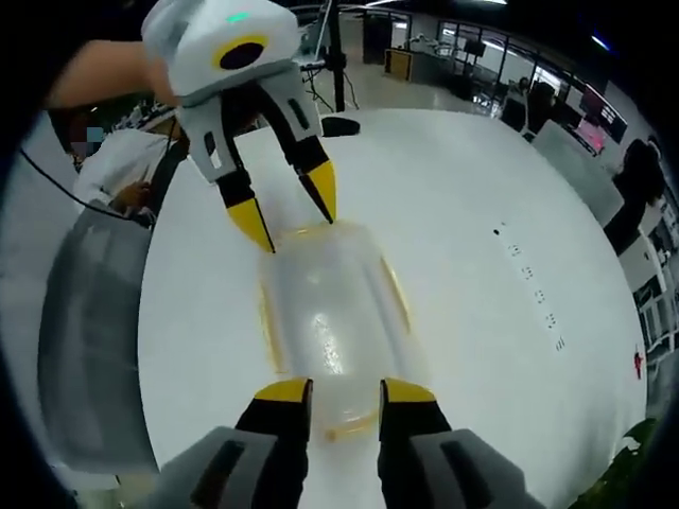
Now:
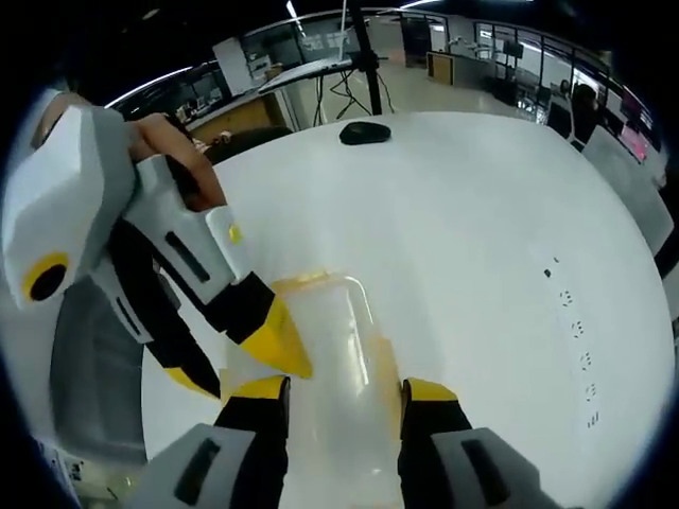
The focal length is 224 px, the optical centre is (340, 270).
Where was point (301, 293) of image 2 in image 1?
[304, 253]
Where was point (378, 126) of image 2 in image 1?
[348, 121]
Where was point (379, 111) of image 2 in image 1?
[342, 108]
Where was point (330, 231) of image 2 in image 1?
hidden
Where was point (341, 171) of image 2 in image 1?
hidden
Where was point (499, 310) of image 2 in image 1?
[460, 258]
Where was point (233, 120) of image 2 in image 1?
hidden
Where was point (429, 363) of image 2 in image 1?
[414, 297]
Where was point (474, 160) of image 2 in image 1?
[432, 150]
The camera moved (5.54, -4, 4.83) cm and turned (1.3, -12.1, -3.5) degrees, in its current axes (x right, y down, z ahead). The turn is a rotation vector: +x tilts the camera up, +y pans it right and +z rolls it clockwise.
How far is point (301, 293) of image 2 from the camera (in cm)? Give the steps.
Match in image 1: (304, 253)
Lens distortion: small
Corrected for the turn = (304, 253) rotated by (-1.3, 12.1, 3.5) degrees = (353, 258)
Parallax in x = 353 - 301 = 52 px
Pixels from centre = 353 - 340 = 13 px
Depth = (focal length * move right - pixels from centre * move ahead) / parallax = (224 * 5.54 - 13 * 4.83) / 52 = (1240.96 - 62.79) / 52 = 1178.17 / 52 = 22.7 cm
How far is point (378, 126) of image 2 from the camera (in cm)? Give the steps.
Match in image 1: (348, 121)
Lens distortion: too large to triangulate
Depth: about 37.2 cm
